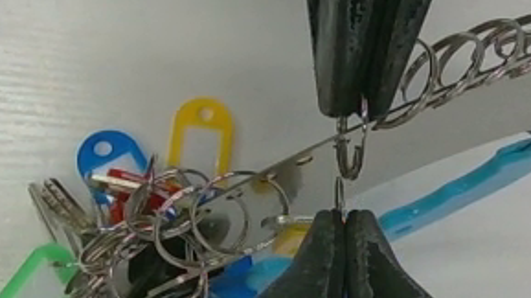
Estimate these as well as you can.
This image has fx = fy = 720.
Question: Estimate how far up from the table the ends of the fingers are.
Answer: I'd estimate 12.8 cm.

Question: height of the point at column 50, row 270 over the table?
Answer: It's 2.4 cm up.

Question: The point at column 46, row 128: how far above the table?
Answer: Its height is 0.0 cm.

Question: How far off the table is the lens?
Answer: The camera is at 26.7 cm.

